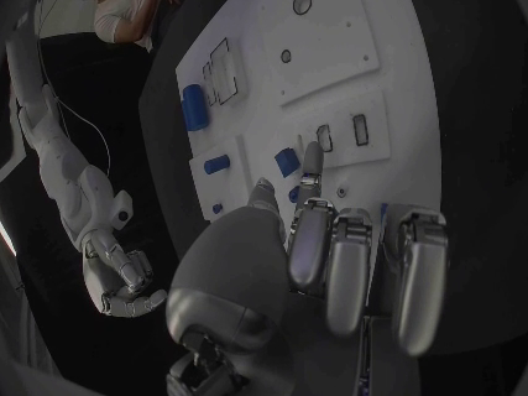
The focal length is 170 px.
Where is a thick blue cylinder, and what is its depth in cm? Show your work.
Location: (194, 109)
Endpoints: (188, 85), (199, 128)
Apparent span = sqrt((199 - 188)^2 + (128 - 85)^2) = 44 px
True span: about 6.0 cm
Depth = focal length * true span / apparent span = 170 * 6.0 / 44 = 23.2 cm
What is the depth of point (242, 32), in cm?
17.9
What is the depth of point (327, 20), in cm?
12.5
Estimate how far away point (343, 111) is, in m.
0.145
